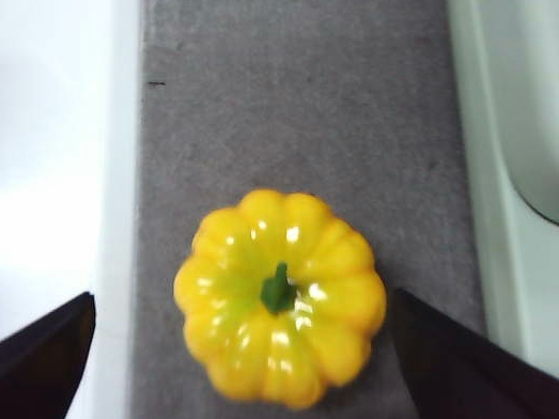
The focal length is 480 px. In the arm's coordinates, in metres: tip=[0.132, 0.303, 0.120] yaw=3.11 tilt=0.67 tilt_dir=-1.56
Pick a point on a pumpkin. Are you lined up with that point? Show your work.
Pumpkin: at (279, 294)
Spot straight below the gripper: (248, 315)
Offset right in the picture: about 0.011 m
Offset up in the picture: about 0.006 m
Picture right, in the arm's axes = (cos(yaw), sin(yaw)) = (cos(3.11), sin(3.11)) = (-1.000, 0.032)
Picture up, in the arm's axes = (-sin(yaw), cos(yaw)) = (-0.032, -1.000)
Move = offset right * picture right + offset up * picture up = 0.011 * (-1.000, 0.032) + 0.006 * (-0.032, -1.000) = (-0.011, -0.006) m
Target = tip + move = (0.132, 0.303) + (-0.011, -0.006) = (0.121, 0.297) m
Distance to move = sqrt((-0.011)^2 + (-0.006)^2) = 0.013 m
Lined up (within 0.02 m)? 0.013 < 0.02, so yes
